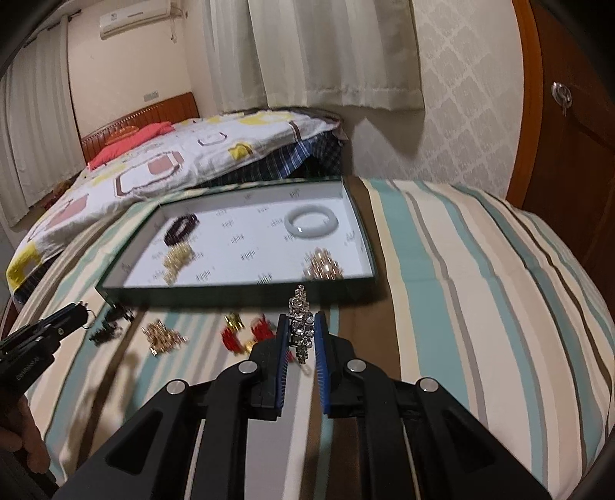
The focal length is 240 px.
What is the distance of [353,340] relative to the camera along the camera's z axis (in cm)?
18.3

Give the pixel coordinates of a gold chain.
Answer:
[163, 339]

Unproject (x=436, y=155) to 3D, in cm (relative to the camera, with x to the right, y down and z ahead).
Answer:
(46.4, -36.9, 64.0)

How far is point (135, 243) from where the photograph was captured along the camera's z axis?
0.994 ft

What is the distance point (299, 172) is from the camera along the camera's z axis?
859 mm

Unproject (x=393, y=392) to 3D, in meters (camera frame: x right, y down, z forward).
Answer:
(0.029, 0.040, 0.060)

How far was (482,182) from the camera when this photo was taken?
551 mm

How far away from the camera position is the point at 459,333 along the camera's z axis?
0.554 ft

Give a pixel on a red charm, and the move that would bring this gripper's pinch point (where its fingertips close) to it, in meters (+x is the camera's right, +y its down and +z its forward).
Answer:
(246, 335), offset (-0.049, 0.026, 0.068)

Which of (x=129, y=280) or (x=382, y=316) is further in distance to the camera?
(x=129, y=280)

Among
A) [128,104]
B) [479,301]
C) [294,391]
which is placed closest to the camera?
[294,391]

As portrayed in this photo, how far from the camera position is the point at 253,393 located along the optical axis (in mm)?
67

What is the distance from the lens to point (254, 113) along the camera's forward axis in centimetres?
113.8

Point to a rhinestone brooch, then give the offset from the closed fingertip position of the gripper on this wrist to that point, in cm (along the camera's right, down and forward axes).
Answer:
(302, 323), offset (0.0, -0.5, -0.7)

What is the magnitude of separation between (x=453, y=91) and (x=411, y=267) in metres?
0.673

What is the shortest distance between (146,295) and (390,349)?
0.797 feet

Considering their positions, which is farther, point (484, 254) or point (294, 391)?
point (484, 254)

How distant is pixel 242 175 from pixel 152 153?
1.503 feet

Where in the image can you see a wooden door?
(573, 127)

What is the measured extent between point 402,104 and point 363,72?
185 mm

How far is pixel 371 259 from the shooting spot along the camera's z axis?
208mm
